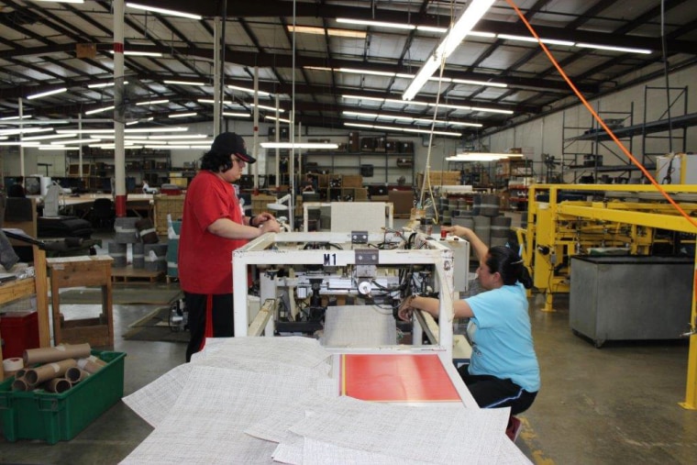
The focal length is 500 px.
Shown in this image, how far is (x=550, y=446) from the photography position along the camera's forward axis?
2.81 meters

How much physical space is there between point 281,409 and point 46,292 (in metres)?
2.76

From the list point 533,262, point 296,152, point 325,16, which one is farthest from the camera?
point 296,152

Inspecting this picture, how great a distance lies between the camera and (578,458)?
2676mm

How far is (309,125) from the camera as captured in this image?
2223 centimetres

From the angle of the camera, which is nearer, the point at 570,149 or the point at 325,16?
the point at 325,16

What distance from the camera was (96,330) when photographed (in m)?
4.31

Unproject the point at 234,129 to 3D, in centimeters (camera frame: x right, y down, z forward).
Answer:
(-525, -472, 2297)

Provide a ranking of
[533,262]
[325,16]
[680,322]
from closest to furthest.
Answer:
1. [680,322]
2. [533,262]
3. [325,16]

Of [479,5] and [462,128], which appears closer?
[479,5]

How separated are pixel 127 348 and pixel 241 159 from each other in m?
2.68

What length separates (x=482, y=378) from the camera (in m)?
2.33

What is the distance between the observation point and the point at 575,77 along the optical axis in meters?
11.9

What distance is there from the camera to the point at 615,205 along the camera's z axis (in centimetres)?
482

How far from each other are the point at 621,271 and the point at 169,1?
286 inches

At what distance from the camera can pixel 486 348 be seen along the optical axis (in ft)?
7.64

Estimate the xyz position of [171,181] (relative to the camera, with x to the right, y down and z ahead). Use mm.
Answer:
(-5030, -1456, 14164)

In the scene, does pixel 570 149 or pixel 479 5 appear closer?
pixel 479 5

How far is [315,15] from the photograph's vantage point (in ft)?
25.6

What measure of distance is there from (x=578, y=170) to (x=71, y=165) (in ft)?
60.1

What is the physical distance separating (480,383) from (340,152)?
19922 mm

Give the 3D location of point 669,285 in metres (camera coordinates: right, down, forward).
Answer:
(2.86, 0.48, 4.46)

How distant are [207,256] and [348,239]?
873 millimetres
